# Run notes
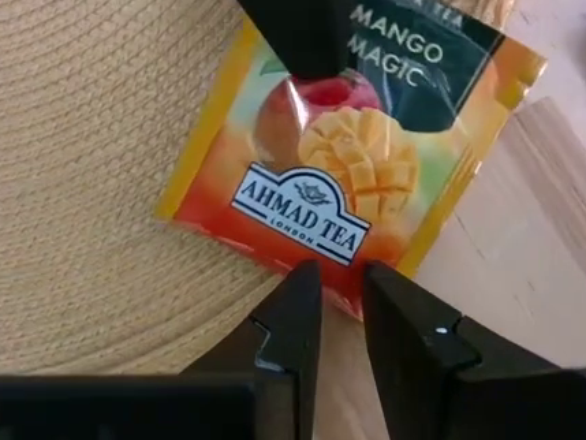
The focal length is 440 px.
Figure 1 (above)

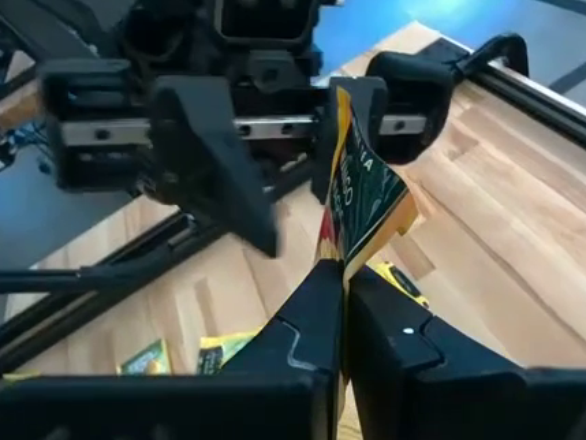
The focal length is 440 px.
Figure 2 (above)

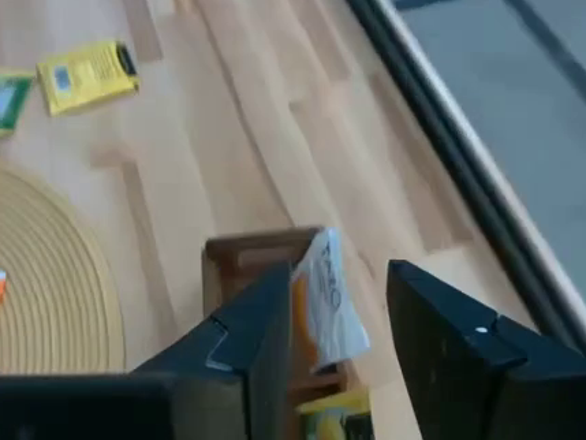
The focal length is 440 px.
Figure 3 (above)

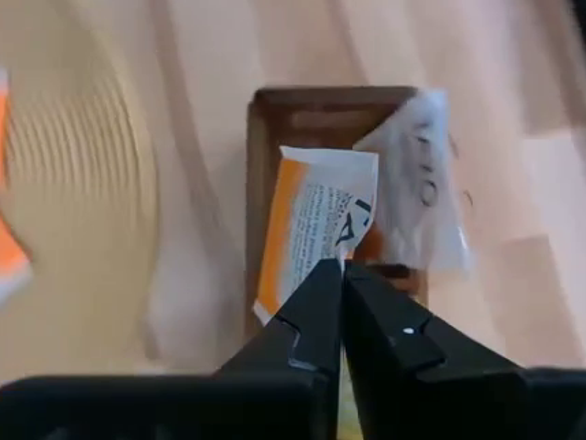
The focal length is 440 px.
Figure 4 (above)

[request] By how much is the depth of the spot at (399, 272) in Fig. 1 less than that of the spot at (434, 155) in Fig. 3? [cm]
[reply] 25.9 cm
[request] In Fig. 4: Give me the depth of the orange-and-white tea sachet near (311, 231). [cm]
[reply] 13.4 cm
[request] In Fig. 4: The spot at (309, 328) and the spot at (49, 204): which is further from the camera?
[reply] the spot at (49, 204)
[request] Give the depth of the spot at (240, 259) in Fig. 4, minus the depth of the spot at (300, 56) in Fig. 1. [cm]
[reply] 15.1 cm
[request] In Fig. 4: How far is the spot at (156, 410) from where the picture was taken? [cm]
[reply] 3.5 cm
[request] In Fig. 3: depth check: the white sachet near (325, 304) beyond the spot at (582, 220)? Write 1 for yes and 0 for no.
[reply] 0
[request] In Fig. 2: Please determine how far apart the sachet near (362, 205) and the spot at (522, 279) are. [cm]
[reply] 32.4 cm
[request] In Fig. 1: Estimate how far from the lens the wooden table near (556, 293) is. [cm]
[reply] 11.1 cm
